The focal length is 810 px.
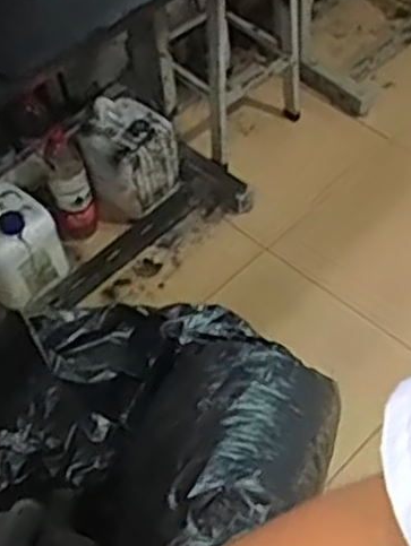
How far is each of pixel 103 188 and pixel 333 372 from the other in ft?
2.260

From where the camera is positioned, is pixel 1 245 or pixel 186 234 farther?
pixel 186 234

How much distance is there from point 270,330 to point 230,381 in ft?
3.754

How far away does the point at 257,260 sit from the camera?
1.945 m

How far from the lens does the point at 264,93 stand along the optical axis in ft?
7.109

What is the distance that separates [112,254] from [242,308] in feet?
1.093

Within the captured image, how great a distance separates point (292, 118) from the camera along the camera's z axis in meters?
2.170

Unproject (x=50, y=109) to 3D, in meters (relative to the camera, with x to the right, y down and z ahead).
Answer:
(-0.354, -0.374, 1.937)

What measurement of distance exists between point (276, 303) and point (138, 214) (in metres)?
0.395

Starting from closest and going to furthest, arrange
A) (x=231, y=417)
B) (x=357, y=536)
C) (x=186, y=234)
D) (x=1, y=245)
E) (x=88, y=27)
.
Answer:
1. (x=357, y=536)
2. (x=231, y=417)
3. (x=88, y=27)
4. (x=1, y=245)
5. (x=186, y=234)

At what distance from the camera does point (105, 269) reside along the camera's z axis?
6.328 ft

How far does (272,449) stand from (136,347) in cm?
46.8

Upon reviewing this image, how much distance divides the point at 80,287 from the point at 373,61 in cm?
108.8

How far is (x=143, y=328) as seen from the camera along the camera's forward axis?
1105 mm

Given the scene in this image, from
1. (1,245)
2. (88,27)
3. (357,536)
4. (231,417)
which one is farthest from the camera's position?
(1,245)

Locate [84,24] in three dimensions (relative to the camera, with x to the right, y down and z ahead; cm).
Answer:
(-17.9, -37.0, 126.4)

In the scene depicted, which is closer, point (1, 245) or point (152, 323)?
point (152, 323)

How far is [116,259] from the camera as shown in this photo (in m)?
1.953

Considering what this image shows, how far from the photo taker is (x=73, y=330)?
110.0cm

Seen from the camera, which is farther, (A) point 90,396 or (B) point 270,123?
(B) point 270,123

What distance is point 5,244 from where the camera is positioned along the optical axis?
5.659 feet

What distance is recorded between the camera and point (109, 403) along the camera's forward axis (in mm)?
1105

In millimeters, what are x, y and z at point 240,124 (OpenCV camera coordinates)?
(93, -379, 2128)
